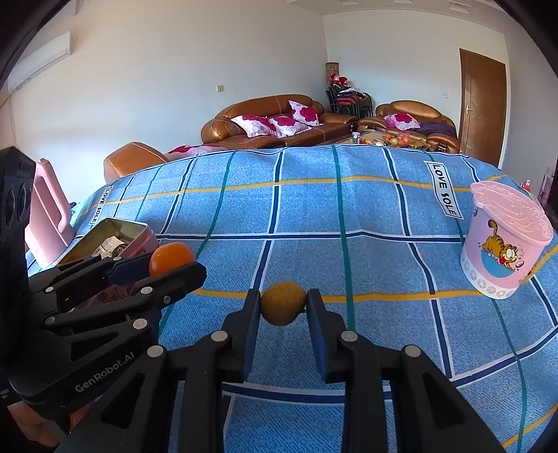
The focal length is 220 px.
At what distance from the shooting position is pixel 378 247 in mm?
197

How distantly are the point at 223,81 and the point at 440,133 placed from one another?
116.50 inches

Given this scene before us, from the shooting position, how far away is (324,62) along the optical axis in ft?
9.827

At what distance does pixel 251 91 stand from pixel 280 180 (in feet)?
9.564

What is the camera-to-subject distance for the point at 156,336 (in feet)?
0.250

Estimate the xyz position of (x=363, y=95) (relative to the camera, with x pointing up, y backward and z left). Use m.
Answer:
(2.491, -2.877, -1.412)

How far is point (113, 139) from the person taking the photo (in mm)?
1488

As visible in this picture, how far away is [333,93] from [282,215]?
387.1 cm

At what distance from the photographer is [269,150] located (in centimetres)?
31.7

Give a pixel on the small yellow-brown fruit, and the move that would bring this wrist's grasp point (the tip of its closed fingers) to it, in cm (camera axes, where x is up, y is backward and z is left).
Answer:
[283,302], offset (0.3, 1.9, 0.0)

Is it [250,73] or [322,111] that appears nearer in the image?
[250,73]

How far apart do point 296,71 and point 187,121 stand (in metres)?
2.072

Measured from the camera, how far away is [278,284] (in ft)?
0.386

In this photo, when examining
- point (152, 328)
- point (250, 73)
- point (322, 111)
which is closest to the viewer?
point (152, 328)

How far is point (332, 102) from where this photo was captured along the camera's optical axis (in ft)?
10.328

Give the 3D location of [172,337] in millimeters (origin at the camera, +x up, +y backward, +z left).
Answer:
(-82, -149, 91)

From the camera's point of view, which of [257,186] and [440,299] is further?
[257,186]

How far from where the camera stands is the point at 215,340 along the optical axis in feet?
0.237
